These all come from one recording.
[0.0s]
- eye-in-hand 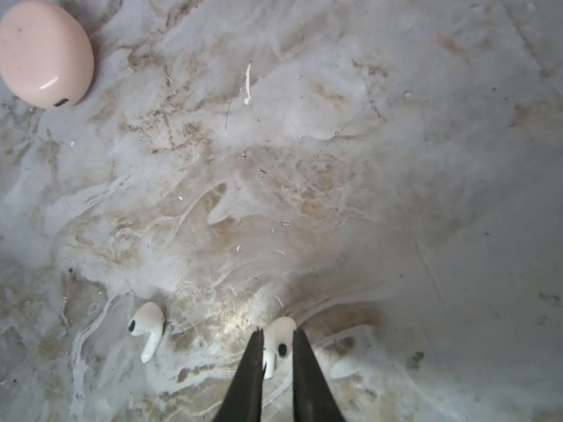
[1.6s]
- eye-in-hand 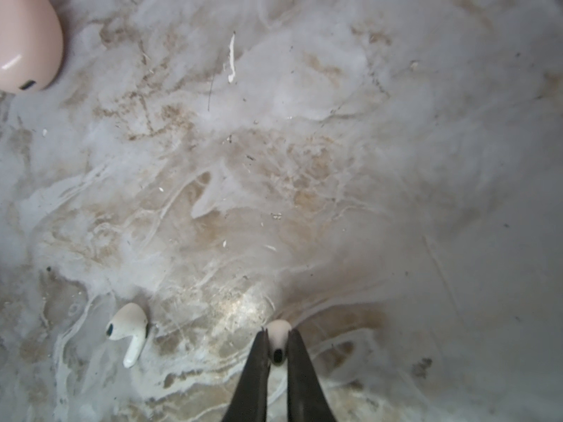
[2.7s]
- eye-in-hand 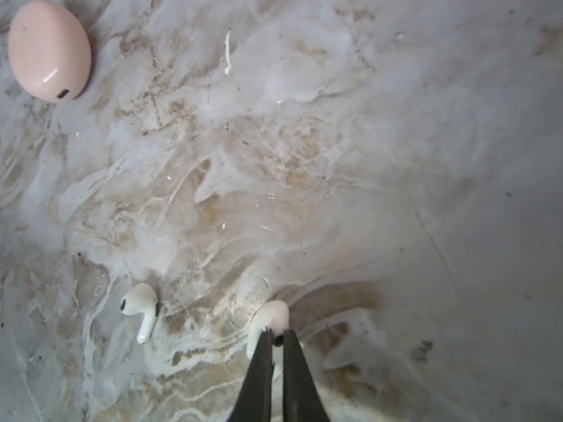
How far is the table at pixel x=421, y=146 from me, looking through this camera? Looks like 8.8 cm.
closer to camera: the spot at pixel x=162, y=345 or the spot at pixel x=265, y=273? The spot at pixel x=265, y=273.
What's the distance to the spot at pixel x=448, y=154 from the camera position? It's roughly 8.6 cm from the lens.
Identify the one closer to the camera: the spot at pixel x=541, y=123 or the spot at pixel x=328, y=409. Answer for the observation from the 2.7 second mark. The spot at pixel x=541, y=123 is closer.
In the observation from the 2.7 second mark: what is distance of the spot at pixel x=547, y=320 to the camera Approximately 8.0 cm.
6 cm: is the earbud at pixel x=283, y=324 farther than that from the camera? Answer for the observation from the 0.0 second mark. yes
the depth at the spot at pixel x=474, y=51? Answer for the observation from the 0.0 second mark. 9.9 cm.
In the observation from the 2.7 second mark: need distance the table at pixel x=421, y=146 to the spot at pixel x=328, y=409 About 10.9 cm.
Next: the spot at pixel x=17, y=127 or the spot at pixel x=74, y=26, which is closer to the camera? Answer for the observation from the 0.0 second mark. The nearer one is the spot at pixel x=74, y=26.
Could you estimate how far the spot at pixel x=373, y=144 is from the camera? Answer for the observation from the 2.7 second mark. Around 9.3 cm.
